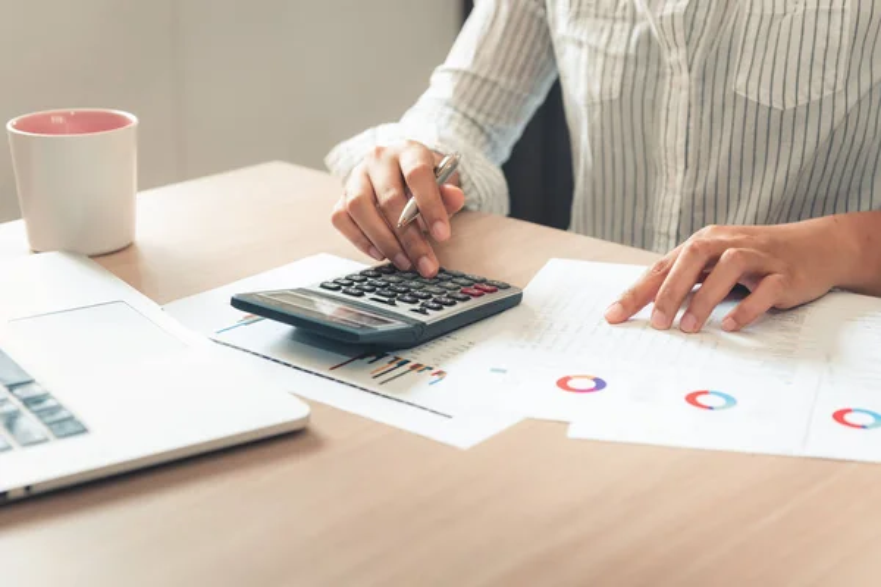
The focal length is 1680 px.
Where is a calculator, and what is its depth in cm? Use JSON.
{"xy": [383, 305], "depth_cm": 112.0}
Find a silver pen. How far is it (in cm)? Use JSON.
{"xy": [439, 178], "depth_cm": 130.5}
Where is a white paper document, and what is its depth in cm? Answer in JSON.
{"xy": [353, 372], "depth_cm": 106.0}
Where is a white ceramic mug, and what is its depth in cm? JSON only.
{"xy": [77, 178], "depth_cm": 124.1}
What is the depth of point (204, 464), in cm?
95.5
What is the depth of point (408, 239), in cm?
123.7
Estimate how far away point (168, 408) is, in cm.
97.9
